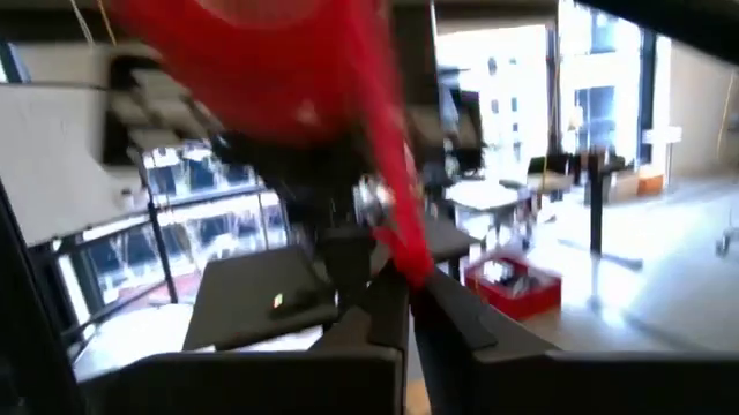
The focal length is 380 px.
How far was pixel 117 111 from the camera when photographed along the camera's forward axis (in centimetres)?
16.7

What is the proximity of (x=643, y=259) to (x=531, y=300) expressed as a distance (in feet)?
3.917

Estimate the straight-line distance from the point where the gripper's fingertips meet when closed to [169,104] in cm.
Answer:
13.8

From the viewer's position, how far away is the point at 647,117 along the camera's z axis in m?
4.360

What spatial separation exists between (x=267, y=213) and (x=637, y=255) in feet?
10.115

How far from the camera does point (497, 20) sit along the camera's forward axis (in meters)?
3.648

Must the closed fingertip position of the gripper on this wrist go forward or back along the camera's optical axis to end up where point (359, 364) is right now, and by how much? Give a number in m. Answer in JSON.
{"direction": "back", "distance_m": 0.074}

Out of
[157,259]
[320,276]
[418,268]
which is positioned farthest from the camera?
[157,259]

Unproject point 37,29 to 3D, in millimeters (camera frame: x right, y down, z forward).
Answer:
(-2298, -1220, 2508)

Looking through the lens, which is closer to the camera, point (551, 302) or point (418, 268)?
point (418, 268)

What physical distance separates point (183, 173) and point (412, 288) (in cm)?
338.9

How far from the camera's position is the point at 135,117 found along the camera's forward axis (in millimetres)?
169

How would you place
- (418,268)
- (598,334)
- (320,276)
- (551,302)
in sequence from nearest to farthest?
1. (418,268)
2. (320,276)
3. (598,334)
4. (551,302)

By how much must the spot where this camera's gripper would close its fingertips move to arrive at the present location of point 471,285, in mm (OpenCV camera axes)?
(670, 526, 2537)

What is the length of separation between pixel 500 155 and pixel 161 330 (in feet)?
11.533

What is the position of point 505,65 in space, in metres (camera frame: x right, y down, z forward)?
(1.320, -1.469, 3.785)

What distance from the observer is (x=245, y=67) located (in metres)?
0.097

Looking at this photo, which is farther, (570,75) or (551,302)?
(570,75)

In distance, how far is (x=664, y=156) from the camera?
169.86 inches

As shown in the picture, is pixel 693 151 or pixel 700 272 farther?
pixel 693 151

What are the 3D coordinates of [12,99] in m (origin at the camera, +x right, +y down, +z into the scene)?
(-2.023, -0.607, 2.053)

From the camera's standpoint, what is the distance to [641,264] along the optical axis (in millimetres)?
2776

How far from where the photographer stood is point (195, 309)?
0.973 m

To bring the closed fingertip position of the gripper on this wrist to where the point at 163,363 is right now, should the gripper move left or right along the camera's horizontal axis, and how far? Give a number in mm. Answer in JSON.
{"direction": "left", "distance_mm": 31}

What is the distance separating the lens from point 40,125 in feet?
7.132

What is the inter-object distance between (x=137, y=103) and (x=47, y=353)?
1.257 ft

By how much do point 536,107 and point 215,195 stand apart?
3348mm
